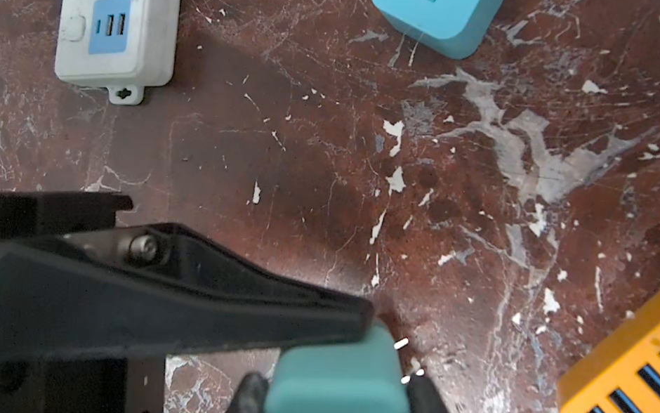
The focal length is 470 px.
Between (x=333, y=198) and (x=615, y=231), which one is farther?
(x=333, y=198)

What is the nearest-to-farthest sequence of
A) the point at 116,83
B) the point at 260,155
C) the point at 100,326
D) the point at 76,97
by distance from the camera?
the point at 100,326 → the point at 260,155 → the point at 116,83 → the point at 76,97

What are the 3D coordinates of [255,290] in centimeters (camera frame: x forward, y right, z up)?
(13.1, -2.0, -2.0)

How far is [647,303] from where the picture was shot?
19.3 cm

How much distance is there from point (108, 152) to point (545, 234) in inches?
10.92

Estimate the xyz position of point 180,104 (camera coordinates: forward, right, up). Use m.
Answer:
(0.299, -0.097, 0.062)

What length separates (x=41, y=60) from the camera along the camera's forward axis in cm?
36.1

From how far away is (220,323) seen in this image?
10.3 cm

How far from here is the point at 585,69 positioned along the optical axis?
0.200m

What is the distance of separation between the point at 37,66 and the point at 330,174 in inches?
10.60

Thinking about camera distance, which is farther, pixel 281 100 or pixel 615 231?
pixel 281 100

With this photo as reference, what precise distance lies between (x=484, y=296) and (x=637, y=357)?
6.3 cm

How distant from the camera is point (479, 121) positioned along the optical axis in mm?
220

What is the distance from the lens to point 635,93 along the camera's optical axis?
0.632 ft

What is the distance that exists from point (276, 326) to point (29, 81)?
366 mm

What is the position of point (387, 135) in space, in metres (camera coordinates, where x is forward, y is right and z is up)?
(0.240, 0.029, 0.035)

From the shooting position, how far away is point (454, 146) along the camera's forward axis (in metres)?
0.226

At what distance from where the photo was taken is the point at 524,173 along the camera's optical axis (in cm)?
21.3

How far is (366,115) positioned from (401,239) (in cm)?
6.1

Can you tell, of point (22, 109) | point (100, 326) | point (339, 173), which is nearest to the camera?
point (100, 326)

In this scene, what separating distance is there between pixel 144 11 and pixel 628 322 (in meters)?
0.285

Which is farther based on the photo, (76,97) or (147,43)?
(76,97)

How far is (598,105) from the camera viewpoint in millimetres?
199
